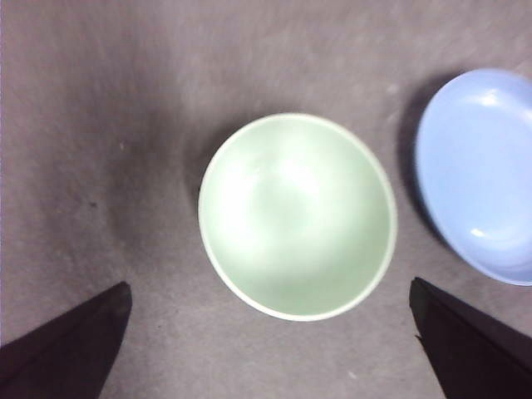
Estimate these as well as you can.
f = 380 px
| the bowl span across | 14 centimetres |
| camera range to the bowl | 30 centimetres |
| the bowl at (298,217) to the plate at (485,174) straight line | 19 centimetres |
